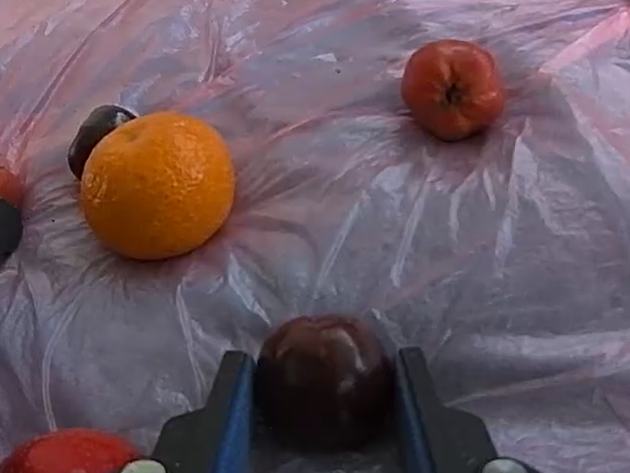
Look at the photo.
**Question:** For someone standing opposite the camera and facing it, is the red apple-like fruit at x=324, y=373 to their right or left of the round orange at x=159, y=176?
**Answer:** left

**Question:** In pixel coordinates where y counts downward from the top row, which of the round orange at x=159, y=176 or the red apple-like fruit at x=324, y=373 has the larger y value?
**Answer:** the red apple-like fruit

**Question:** If a robot that mixes up left and right were told to grab the one on the right in this view, which of the red apple-like fruit at x=324, y=373 or the round orange at x=159, y=176 would it grab?
**Answer:** the round orange

